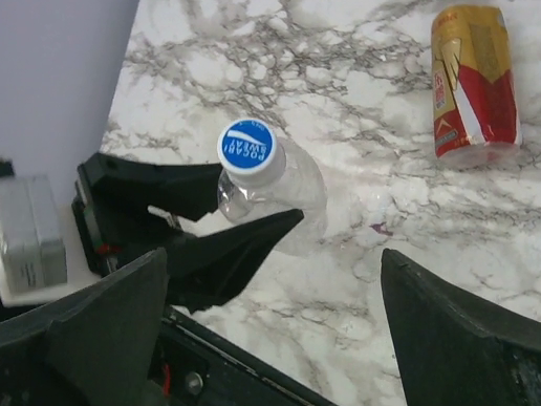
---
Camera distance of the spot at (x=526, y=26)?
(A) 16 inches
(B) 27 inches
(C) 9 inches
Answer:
(A) 16 inches
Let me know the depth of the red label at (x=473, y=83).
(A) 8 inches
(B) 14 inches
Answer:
(B) 14 inches
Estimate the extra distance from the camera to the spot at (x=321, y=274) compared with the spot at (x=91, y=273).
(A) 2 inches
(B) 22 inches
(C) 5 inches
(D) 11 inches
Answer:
(D) 11 inches
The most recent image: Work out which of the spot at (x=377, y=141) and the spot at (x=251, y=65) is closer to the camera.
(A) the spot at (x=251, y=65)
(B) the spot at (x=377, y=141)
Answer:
(B) the spot at (x=377, y=141)
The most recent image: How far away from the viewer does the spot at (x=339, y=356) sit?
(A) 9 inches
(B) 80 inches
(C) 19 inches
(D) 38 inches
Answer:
(C) 19 inches
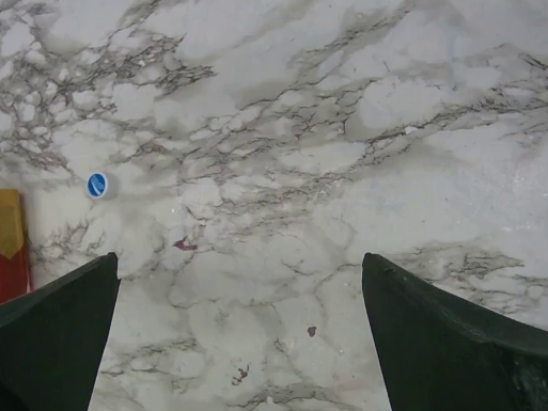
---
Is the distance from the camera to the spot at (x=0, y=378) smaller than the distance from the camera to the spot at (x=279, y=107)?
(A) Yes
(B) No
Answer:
(A) Yes
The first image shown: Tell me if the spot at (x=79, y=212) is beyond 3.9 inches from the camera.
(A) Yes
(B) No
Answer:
(A) Yes
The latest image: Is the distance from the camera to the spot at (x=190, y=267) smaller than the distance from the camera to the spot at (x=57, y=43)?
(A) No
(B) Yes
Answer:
(B) Yes
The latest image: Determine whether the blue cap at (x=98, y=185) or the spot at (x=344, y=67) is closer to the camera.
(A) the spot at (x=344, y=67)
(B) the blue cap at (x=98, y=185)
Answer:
(A) the spot at (x=344, y=67)
